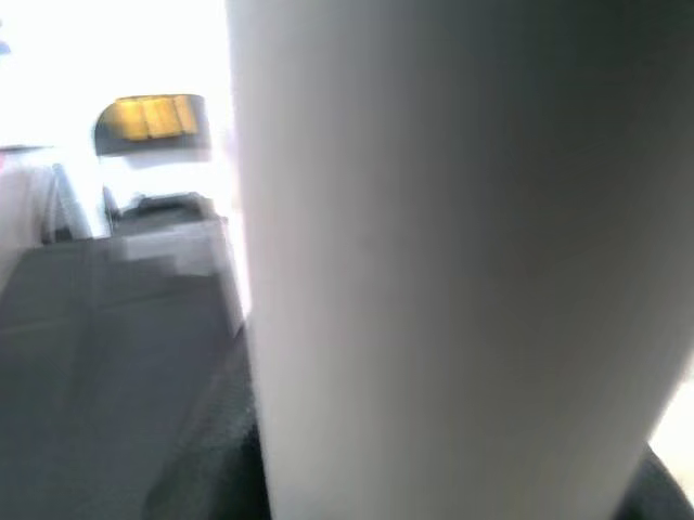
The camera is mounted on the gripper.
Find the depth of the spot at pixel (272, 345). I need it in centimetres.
Around 5.6 cm.
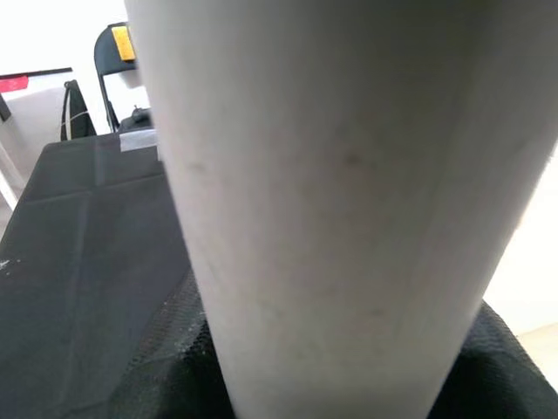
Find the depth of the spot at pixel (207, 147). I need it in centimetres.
Around 4.0 cm.
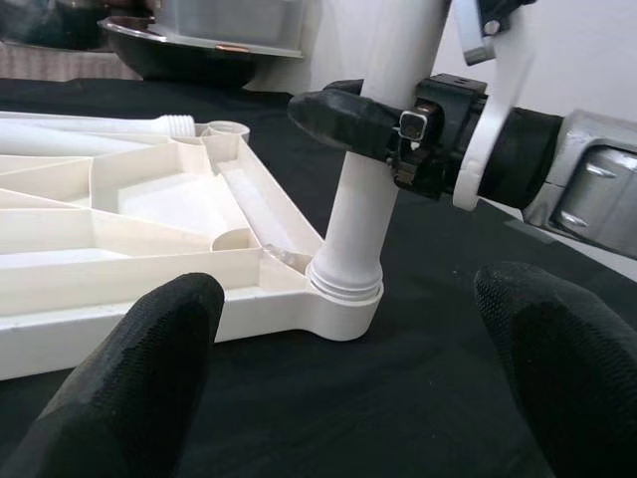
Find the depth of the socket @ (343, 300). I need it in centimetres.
Around 27.8 cm.
